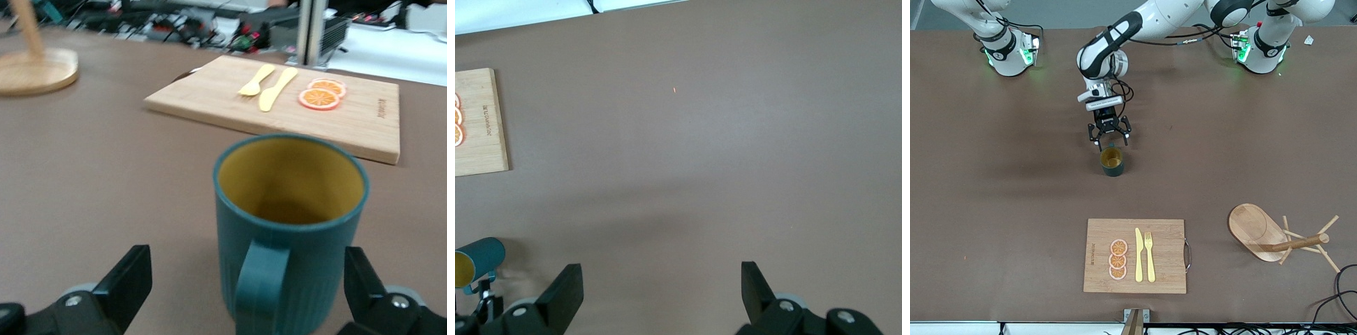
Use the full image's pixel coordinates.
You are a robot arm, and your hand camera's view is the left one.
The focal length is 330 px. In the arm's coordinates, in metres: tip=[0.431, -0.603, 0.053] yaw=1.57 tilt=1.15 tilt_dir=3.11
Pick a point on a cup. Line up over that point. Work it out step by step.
Cup: pixel (291, 231)
Going straight down, the gripper lands at: (247, 265)
Error right in the picture ≈ 0.018 m
Error up in the picture ≈ -0.007 m (as if seen from straight overhead; perspective puts the point's pixel above the landing spot)
Picture right, in the arm's axes = (cos(yaw), sin(yaw)) = (cos(1.57), sin(1.57)) = (0.001, 1.000)
Picture up, in the arm's axes = (-sin(yaw), cos(yaw)) = (-1.000, 0.001)
Move = error right × picture right + error up × picture up = 0.018 × (0.001, 1.000) + (-0.007) × (-1.000, 0.001) = (0.007, 0.018) m
Goal = tip + move = (0.431, -0.603) + (0.007, 0.018) = (0.438, -0.585) m
Length of the move = √(0.007² + 0.018²) = 0.019 m
Lined up before the move (within 0.02 m)? 0.019 < 0.02, so yes
